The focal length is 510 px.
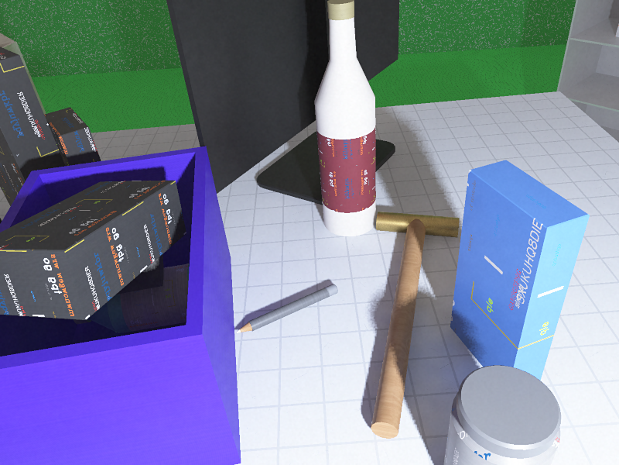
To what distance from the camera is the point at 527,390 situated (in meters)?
0.368

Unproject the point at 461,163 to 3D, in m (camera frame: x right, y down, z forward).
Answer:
(0.255, -0.116, 0.855)

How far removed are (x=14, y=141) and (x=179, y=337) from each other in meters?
0.444

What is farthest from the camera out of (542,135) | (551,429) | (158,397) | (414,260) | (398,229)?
(542,135)

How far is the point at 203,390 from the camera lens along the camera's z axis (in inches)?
15.46

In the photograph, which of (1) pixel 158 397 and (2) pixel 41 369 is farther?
(1) pixel 158 397

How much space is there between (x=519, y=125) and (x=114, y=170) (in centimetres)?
72.5

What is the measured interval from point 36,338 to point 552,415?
469mm

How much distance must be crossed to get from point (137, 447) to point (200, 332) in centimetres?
14.0

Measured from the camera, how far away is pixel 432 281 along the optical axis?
2.063 feet

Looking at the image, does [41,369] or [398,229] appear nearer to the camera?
[41,369]

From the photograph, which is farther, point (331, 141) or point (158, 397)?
point (331, 141)

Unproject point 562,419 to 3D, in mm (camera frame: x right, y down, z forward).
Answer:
(233, 172, 467)

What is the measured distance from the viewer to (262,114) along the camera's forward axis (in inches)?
26.80

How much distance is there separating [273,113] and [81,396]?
1.470ft

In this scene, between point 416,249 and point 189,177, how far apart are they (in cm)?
29.3

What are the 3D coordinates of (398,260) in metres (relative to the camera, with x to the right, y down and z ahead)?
(0.117, 0.037, 0.666)

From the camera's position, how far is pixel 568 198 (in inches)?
29.47

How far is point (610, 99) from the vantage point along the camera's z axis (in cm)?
187.6

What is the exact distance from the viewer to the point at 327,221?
0.723 m

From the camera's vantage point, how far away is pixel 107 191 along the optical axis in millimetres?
499

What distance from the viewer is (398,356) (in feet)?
1.672

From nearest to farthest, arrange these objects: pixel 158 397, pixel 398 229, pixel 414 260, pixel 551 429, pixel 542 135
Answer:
pixel 551 429, pixel 158 397, pixel 414 260, pixel 398 229, pixel 542 135
